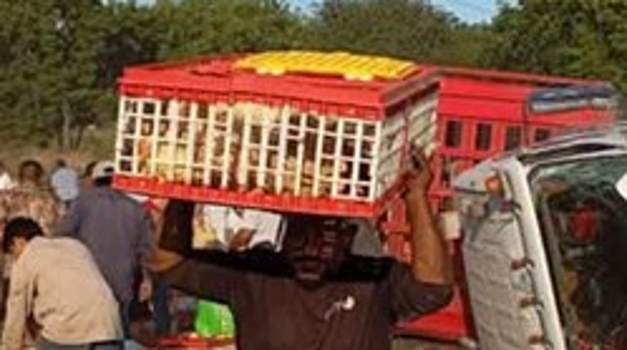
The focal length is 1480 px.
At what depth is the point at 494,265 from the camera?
1020 centimetres

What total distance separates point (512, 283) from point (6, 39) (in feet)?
131

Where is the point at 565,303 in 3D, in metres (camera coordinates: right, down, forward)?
(1.66, 0.85, 9.70)

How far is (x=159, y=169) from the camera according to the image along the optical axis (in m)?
4.86

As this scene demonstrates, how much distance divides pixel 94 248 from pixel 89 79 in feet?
127

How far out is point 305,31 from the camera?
58.7 meters

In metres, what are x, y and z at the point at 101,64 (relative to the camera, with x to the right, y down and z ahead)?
(-7.15, -3.75, 50.46)

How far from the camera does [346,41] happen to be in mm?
54419

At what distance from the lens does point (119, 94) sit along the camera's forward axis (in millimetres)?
4855

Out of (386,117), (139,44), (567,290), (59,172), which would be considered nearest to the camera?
(386,117)

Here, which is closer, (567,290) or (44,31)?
(567,290)

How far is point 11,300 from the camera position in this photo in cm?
862

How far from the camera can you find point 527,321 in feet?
32.0

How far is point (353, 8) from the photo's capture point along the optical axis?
56560 mm

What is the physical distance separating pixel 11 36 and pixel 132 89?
1734 inches

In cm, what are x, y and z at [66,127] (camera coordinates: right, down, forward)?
(-777, -151, 4708)

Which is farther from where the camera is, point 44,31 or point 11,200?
point 44,31

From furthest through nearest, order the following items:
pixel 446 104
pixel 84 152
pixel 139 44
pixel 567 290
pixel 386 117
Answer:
1. pixel 139 44
2. pixel 84 152
3. pixel 446 104
4. pixel 567 290
5. pixel 386 117

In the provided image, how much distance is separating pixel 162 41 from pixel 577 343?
46838 mm

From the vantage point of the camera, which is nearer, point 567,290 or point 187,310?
point 567,290

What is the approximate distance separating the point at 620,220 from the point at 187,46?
49146 millimetres

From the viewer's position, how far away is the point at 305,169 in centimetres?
469

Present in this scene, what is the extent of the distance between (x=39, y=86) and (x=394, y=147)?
143ft
